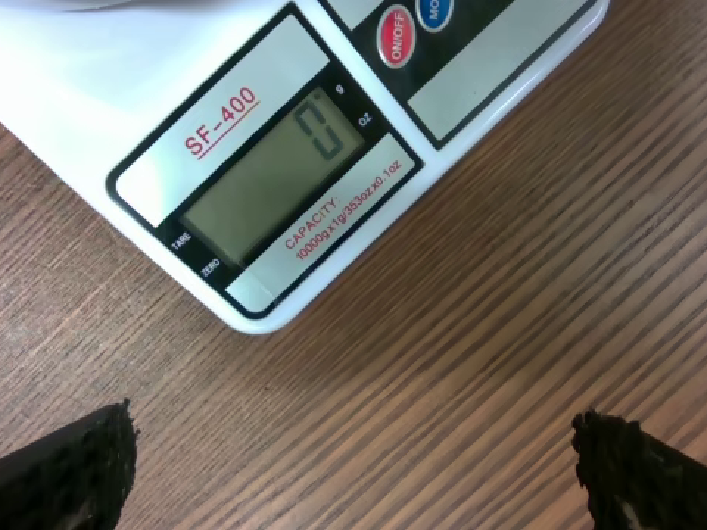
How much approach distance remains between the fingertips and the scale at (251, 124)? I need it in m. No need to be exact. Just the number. 0.06
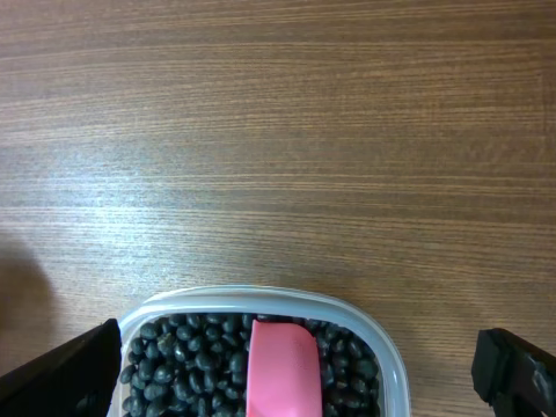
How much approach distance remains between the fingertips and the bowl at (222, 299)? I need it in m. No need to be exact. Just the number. 0.08
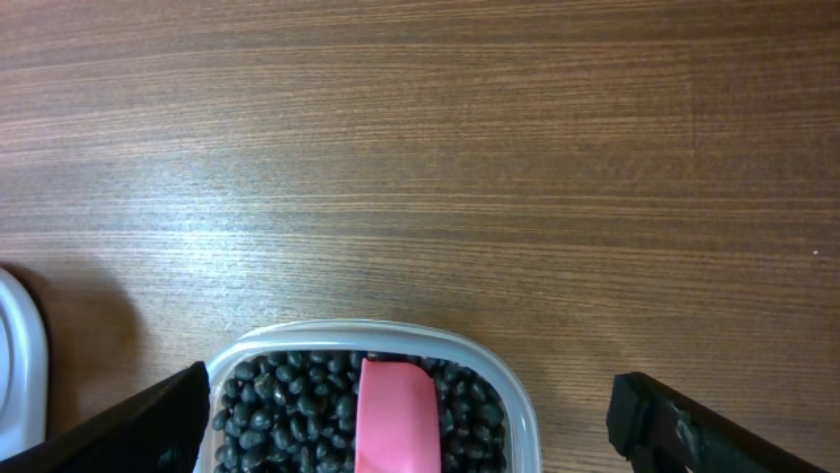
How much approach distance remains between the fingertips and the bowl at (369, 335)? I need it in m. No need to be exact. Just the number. 0.08
